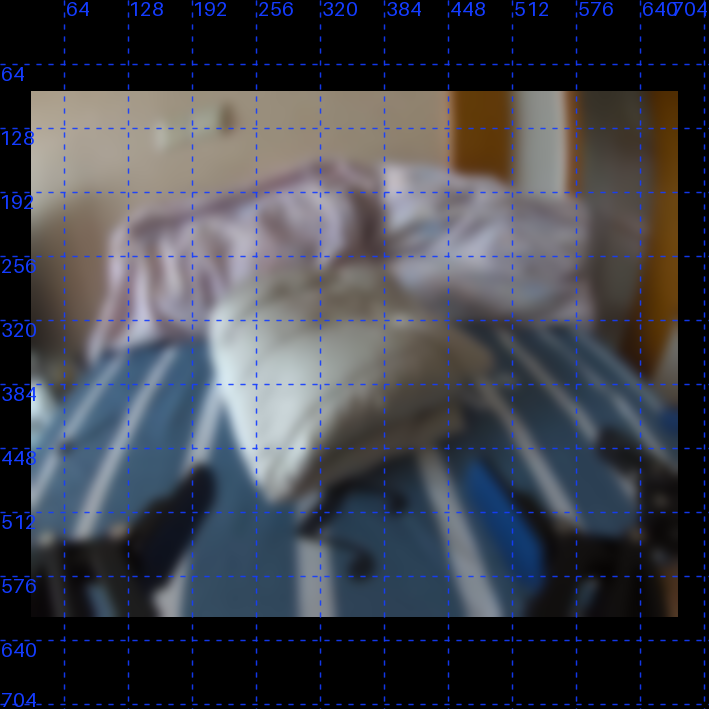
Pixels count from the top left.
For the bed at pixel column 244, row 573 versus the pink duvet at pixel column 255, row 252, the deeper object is the pink duvet.
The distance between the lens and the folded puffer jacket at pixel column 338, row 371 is 0.257 metres.
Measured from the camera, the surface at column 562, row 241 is 0.550 metres away.
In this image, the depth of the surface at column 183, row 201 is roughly 0.498 metres.
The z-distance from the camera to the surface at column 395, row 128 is 0.548 metres.
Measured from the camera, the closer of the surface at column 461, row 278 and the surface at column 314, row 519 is the surface at column 314, row 519.
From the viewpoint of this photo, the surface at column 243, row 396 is 0.282 metres away.
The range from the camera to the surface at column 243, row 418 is 0.272 metres.
